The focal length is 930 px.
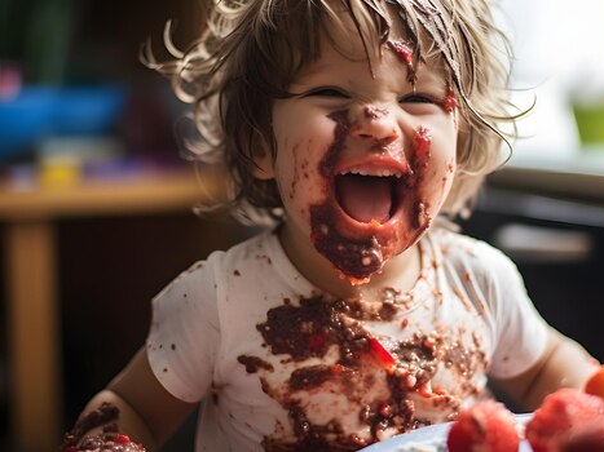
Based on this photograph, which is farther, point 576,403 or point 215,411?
point 215,411

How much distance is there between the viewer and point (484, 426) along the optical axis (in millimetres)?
474

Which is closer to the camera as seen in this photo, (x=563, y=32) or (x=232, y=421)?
(x=232, y=421)

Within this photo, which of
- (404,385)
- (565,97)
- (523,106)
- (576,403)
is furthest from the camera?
(565,97)

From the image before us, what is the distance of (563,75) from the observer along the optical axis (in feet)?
5.09

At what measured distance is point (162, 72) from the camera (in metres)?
0.70

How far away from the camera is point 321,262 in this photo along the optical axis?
61 cm

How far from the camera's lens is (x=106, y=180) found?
1531 mm

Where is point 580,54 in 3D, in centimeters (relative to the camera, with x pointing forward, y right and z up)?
(160, 48, 30)

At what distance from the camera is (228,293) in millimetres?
602

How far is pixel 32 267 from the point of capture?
4.82 ft

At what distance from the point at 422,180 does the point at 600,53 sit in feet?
3.83

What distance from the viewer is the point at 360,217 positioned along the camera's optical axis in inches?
21.3

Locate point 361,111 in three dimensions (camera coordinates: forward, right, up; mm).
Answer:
(538, 34, 66)

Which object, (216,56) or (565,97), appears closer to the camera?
(216,56)

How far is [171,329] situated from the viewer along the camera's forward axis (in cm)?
60

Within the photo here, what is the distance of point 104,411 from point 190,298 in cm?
9

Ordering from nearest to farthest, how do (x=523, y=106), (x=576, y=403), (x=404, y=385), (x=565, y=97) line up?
(x=576, y=403) → (x=404, y=385) → (x=523, y=106) → (x=565, y=97)

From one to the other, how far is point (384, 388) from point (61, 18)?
120cm

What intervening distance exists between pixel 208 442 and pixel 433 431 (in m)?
0.17

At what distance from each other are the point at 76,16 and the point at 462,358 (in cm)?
132

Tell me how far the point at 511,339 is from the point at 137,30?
1.25 metres

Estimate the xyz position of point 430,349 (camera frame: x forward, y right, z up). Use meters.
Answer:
(0.60, 0.08, -0.08)
